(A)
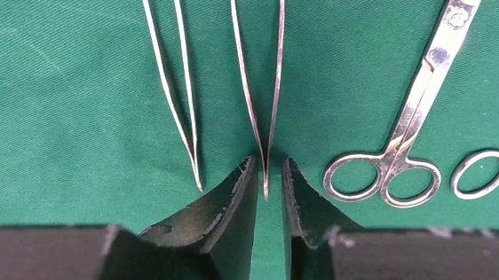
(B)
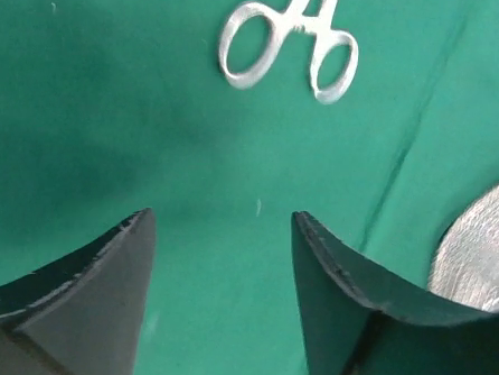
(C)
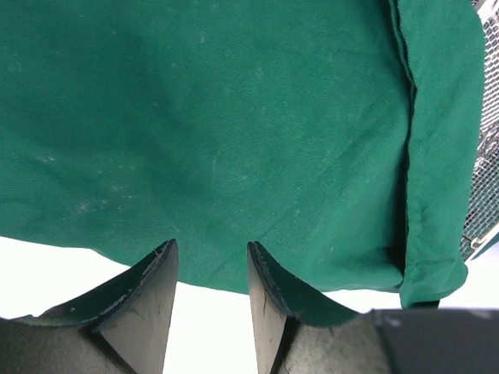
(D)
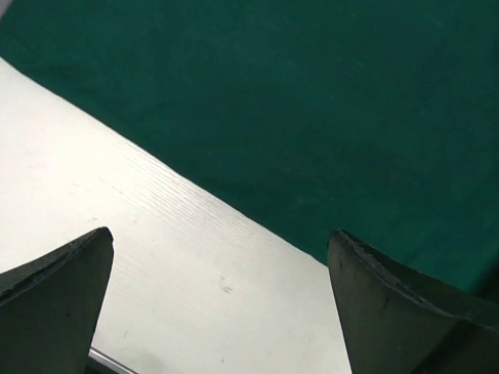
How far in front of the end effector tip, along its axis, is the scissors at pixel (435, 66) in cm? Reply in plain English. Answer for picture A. 1.5 cm more.
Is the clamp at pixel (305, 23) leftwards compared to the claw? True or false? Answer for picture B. False
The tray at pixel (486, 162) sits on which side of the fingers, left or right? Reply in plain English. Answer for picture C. I'm going with right.
